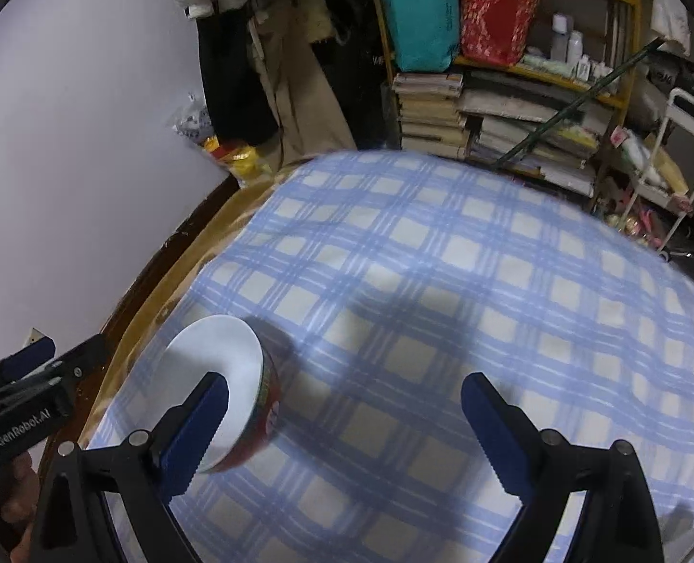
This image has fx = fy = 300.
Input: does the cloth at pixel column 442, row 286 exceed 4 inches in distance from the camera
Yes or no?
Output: Yes.
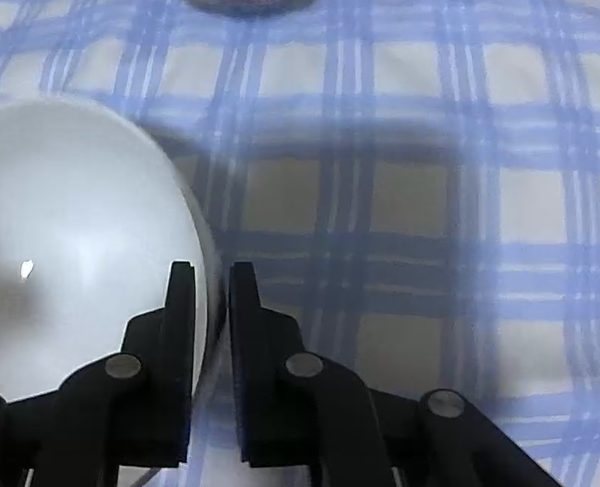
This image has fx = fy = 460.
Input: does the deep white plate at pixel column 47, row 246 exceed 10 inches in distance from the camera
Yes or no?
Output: No.
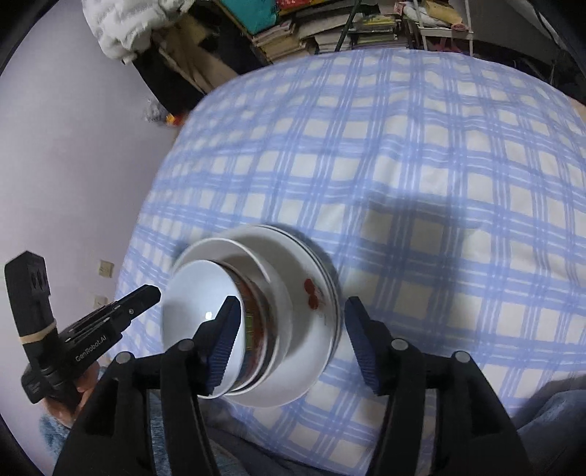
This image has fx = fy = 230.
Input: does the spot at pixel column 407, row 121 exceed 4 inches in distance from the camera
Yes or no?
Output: Yes.
